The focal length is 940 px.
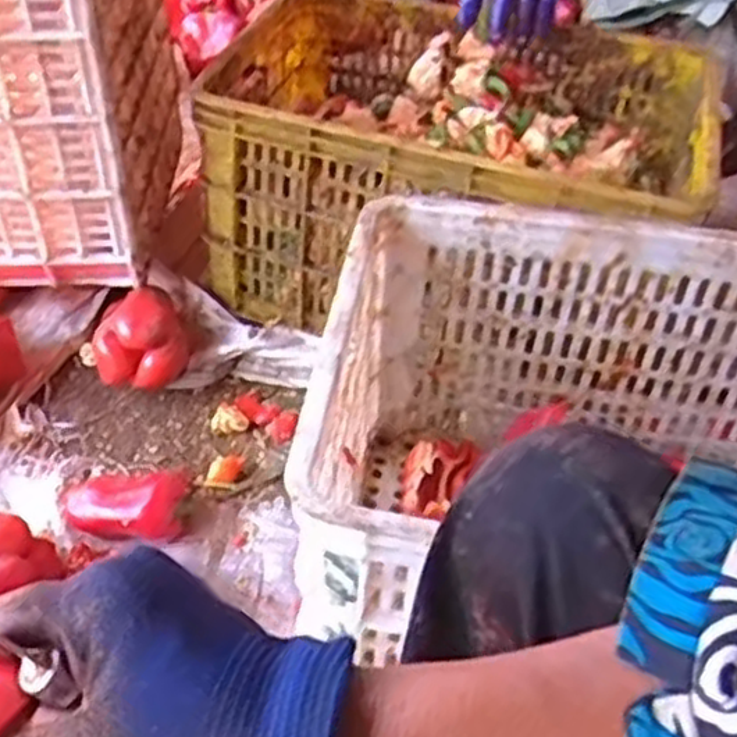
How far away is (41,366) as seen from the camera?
40.67 inches

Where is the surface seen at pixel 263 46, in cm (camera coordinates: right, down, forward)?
(-13.4, -40.7, 118.5)

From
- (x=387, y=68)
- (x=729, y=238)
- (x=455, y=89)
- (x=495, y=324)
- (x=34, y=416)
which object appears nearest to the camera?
(x=729, y=238)

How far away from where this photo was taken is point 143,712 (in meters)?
0.250

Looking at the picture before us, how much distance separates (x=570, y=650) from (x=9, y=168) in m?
0.811

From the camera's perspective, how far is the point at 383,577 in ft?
1.983

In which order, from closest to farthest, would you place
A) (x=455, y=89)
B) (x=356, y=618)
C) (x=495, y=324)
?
(x=356, y=618) < (x=495, y=324) < (x=455, y=89)

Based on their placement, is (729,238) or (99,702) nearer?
(99,702)

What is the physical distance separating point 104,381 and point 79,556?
0.697 ft

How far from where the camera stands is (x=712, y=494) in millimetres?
324

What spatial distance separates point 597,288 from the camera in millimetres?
835

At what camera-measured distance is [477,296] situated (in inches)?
33.98

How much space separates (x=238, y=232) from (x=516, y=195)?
0.991 ft

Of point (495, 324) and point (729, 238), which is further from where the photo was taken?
point (495, 324)

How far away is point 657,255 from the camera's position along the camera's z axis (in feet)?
2.635

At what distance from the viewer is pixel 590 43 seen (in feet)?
3.681

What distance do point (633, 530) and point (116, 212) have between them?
2.440 ft

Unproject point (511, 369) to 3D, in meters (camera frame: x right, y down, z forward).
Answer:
(0.137, 0.001, 0.917)

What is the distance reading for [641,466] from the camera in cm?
36.2

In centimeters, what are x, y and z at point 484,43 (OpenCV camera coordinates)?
(13.1, -37.0, 108.4)

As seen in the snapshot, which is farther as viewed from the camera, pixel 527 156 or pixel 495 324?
pixel 527 156

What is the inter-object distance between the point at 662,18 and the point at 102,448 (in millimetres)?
914

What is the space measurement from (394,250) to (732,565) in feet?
1.862
